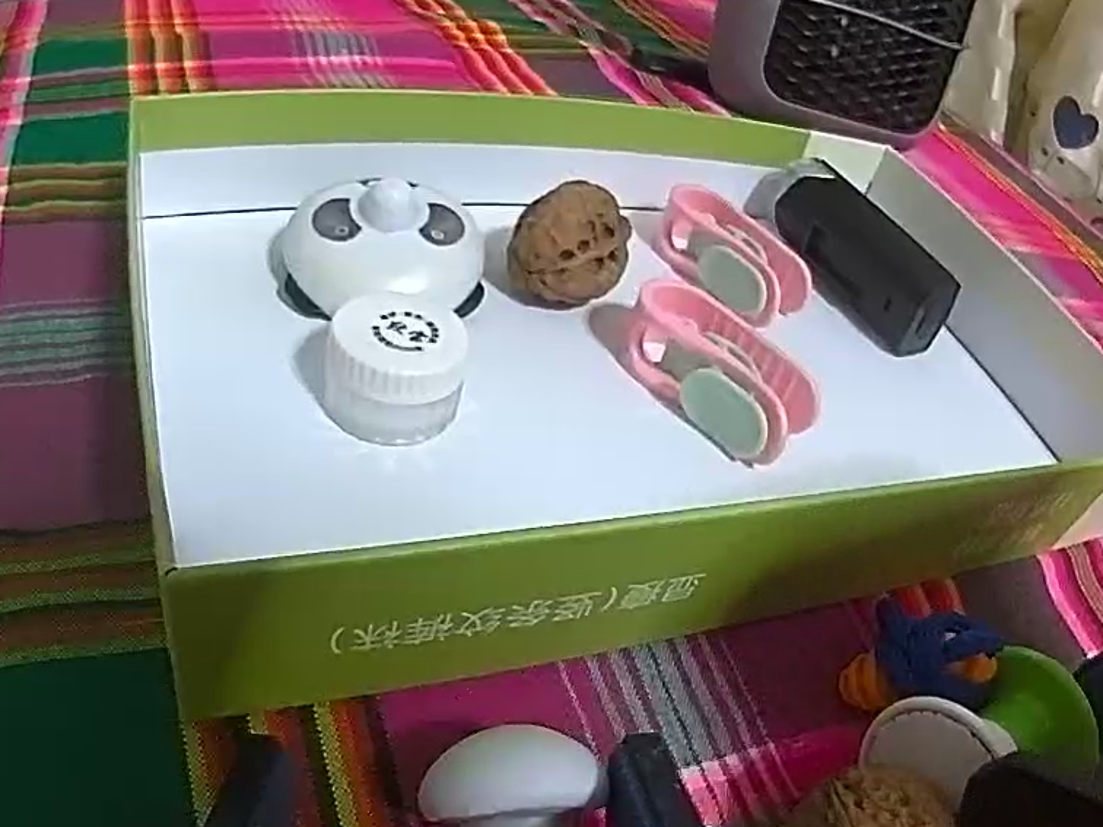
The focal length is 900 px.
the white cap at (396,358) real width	26mm
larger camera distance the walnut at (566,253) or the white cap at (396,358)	the walnut
